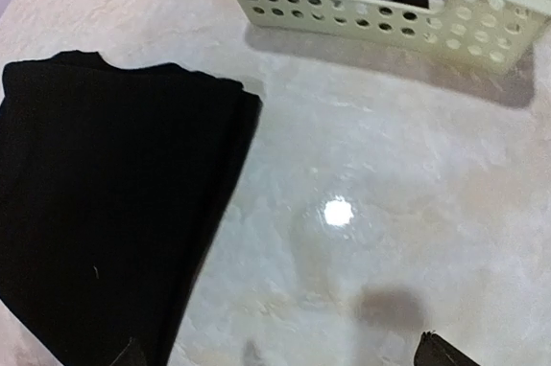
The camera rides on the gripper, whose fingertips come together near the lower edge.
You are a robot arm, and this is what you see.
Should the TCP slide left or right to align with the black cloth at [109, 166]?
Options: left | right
left
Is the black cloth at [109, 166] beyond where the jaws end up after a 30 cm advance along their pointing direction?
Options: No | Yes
No
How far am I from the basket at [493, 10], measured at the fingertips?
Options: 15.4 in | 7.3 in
7.3 in
